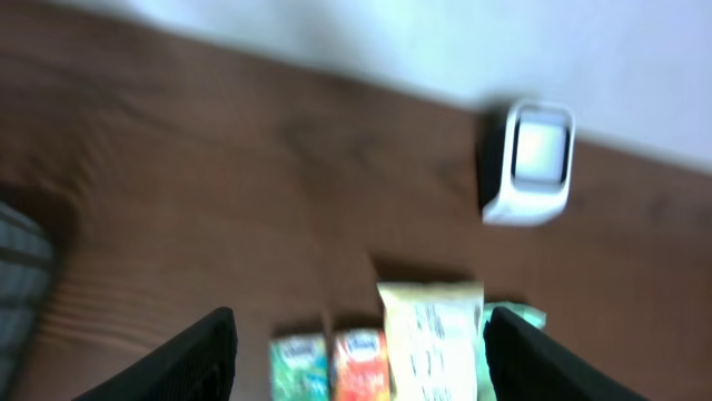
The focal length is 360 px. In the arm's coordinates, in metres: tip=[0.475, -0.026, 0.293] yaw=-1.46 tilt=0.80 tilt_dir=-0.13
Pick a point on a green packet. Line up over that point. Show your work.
Green packet: pixel (297, 352)
Going straight down, the gripper lands at: (288, 320)
Error right in the picture ≈ 0.008 m
Error up in the picture ≈ -0.028 m
Picture right, in the arm's axes = (cos(yaw), sin(yaw)) = (cos(-1.46), sin(-1.46)) = (0.111, -0.994)
Picture up, in the arm's axes = (-sin(yaw), cos(yaw)) = (0.994, 0.111)
Move = error right · picture right + error up · picture up = 0.008 · (0.111, -0.994) + (-0.028) · (0.994, 0.111) = (-0.027, -0.011) m
Goal = tip + move = (0.475, -0.026) + (-0.027, -0.011) = (0.448, -0.037) m
Length of the move = √((-0.027)² + (-0.011)²) = 0.029 m
Already lined up (within 0.02 m)? 0.029 ≥ 0.02, so no
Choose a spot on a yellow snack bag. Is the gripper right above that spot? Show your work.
Yellow snack bag: pixel (434, 311)
Going straight down, the gripper lands at: (288, 320)
Error right in the picture ≈ 0.131 m
Error up in the picture ≈ 0.010 m
Picture right, in the arm's axes = (cos(yaw), sin(yaw)) = (cos(-1.46), sin(-1.46)) = (0.111, -0.994)
Picture up, in the arm's axes = (-sin(yaw), cos(yaw)) = (0.994, 0.111)
Move = error right · picture right + error up · picture up = 0.131 · (0.111, -0.994) + 0.010 · (0.994, 0.111) = (0.024, -0.129) m
Goal = tip + move = (0.475, -0.026) + (0.024, -0.129) = (0.499, -0.155) m
Length of the move = √(0.024² + (-0.129)²) = 0.131 m
Lined up (within 0.02 m)? 0.131 ≥ 0.02, so no
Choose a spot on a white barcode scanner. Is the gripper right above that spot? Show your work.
White barcode scanner: pixel (525, 152)
Going straight down, the gripper lands at: (288, 320)
Error right in the picture ≈ 0.240 m
Error up in the picture ≈ 0.179 m
Picture right, in the arm's axes = (cos(yaw), sin(yaw)) = (cos(-1.46), sin(-1.46)) = (0.111, -0.994)
Picture up, in the arm's axes = (-sin(yaw), cos(yaw)) = (0.994, 0.111)
Move = error right · picture right + error up · picture up = 0.240 · (0.111, -0.994) + 0.179 · (0.994, 0.111) = (0.205, -0.219) m
Goal = tip + move = (0.475, -0.026) + (0.205, -0.219) = (0.680, -0.245) m
Length of the move = √(0.205² + (-0.219)²) = 0.300 m
Lined up (within 0.02 m)? 0.300 ≥ 0.02, so no
